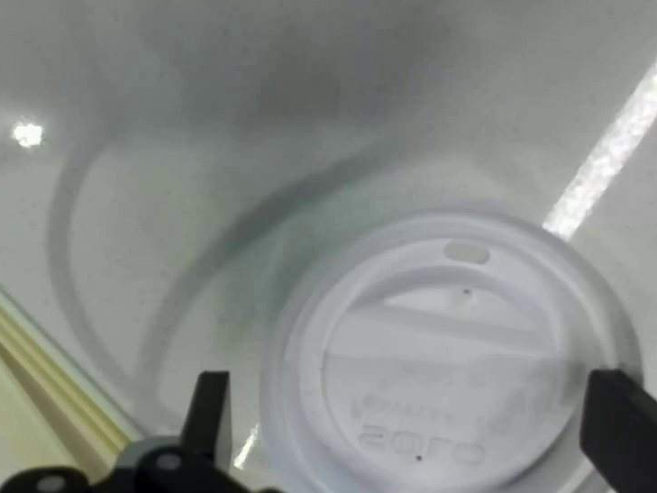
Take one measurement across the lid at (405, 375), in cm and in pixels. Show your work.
Actual size: about 9.6 cm
Endpoints: (264, 381), (639, 367)
Apparent size = sqrt((639 - 264)^2 + (381 - 367)^2) = 375 px
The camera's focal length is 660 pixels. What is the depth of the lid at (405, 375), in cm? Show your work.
Depth = focal length * actual size / apparent size = 660 * 9.6 / 375 = 16.9 cm
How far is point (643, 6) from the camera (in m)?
0.153
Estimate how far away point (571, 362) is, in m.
0.166
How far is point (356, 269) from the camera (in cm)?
16.6
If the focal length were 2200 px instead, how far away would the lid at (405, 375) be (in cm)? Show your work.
Depth = focal length * actual size / apparent size = 2200 * 9.6 / 375 = 56.3 cm
